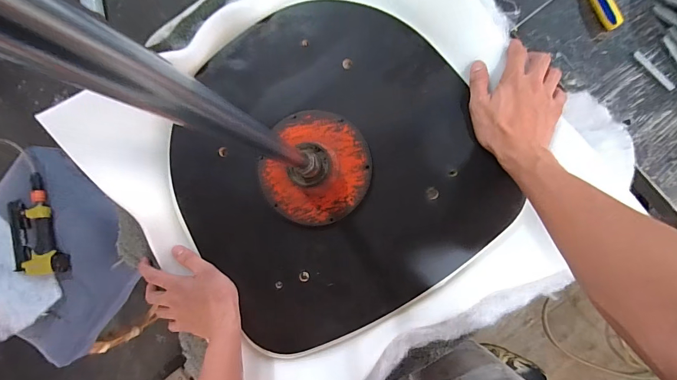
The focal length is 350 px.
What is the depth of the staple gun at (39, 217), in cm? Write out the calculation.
Endpoints: (31, 173), (45, 275)
True size: about 25.9 cm
Size in the image = sqrt((45 - 31)^2 + (275 - 173)^2) = 103 px
Depth = focal length * true size / size in the image = 350 * 25.9 / 103 = 88.0 cm
